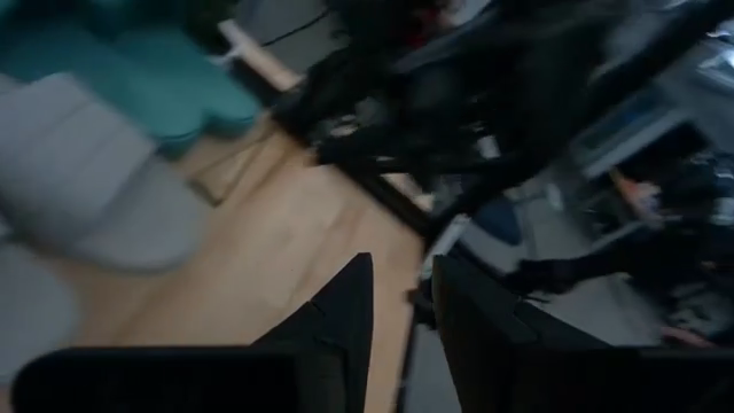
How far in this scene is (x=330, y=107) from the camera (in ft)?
1.01

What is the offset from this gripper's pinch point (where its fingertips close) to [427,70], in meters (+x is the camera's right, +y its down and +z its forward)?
(0.033, -0.124, 0.168)

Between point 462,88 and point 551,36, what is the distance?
0.214 ft

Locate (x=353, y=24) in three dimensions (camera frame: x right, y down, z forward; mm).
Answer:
(-11, -132, 263)

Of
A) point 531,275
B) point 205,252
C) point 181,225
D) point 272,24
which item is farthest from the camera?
point 272,24

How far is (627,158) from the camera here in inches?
201.78

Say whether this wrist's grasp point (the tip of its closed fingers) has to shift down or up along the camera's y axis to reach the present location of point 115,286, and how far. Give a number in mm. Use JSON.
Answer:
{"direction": "down", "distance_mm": 60}

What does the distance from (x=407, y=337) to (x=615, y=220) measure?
5.50 metres

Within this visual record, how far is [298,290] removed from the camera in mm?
530

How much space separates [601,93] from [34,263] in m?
0.72

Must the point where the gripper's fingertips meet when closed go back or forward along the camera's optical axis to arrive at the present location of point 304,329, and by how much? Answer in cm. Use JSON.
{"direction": "back", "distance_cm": 4.6}

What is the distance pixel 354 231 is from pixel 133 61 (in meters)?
0.44

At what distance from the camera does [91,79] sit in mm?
291

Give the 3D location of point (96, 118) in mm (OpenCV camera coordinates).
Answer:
(-182, -61, 245)

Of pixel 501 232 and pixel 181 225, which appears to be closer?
pixel 181 225

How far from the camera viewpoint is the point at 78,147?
8.85 inches

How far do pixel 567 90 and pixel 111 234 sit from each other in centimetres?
32.0

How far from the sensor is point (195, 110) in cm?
34.5

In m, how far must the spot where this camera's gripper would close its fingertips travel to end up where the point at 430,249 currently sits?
0.69

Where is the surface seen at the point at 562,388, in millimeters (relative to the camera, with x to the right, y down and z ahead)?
(24, 22, 46)

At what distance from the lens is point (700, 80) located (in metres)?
4.66

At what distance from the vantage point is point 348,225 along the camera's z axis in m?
0.69

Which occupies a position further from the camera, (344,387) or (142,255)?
(142,255)

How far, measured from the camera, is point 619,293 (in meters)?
4.64

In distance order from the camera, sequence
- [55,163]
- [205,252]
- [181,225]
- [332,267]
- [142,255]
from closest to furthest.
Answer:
[55,163]
[142,255]
[181,225]
[205,252]
[332,267]

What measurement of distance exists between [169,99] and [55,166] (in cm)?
14.3
